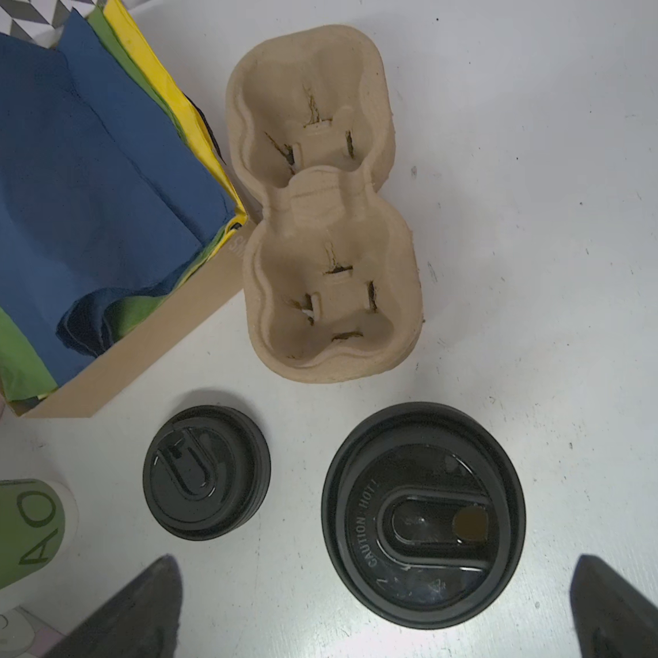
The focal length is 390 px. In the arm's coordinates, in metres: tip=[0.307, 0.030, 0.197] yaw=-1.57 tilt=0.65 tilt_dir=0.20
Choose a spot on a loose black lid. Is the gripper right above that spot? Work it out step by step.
Loose black lid: at (208, 472)
Going straight down, the gripper lands at: (384, 516)
Error right in the picture ≈ -0.125 m
Error up in the picture ≈ 0.005 m
Picture right, in the arm's axes = (cos(yaw), sin(yaw)) = (cos(-1.57), sin(-1.57)) = (0.001, -1.000)
Picture up, in the arm's axes = (-sin(yaw), cos(yaw)) = (1.000, 0.001)
Move = error right × picture right + error up × picture up = -0.125 × (0.001, -1.000) + 0.005 × (1.000, 0.001) = (0.005, 0.125) m
Target = tip + move = (0.307, 0.030) + (0.005, 0.125) = (0.312, 0.155) m
Length of the move = √(0.005² + 0.125²) = 0.125 m
Lined up (within 0.02 m)? 0.125 ≥ 0.02, so no
